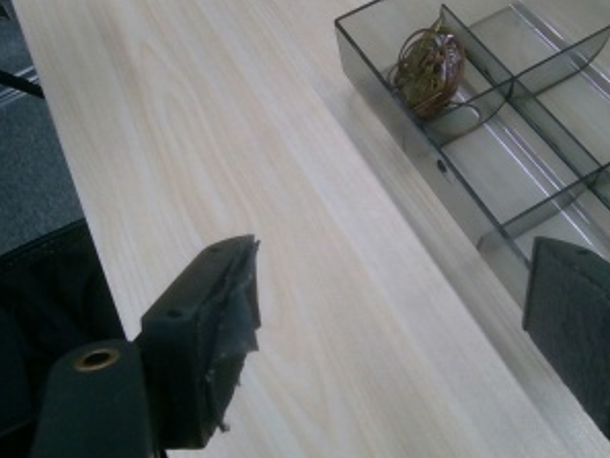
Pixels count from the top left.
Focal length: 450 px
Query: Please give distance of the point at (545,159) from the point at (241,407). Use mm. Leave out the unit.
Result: 178
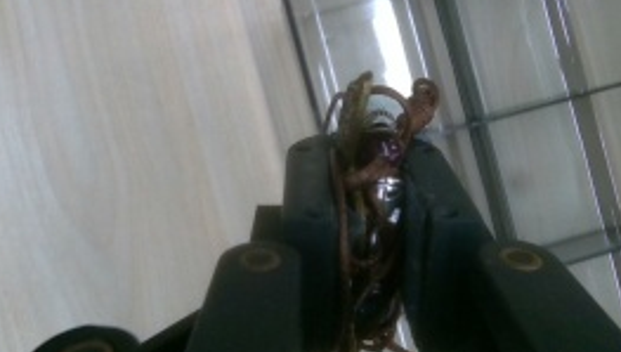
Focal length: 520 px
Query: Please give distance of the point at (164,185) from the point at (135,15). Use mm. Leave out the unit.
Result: 69
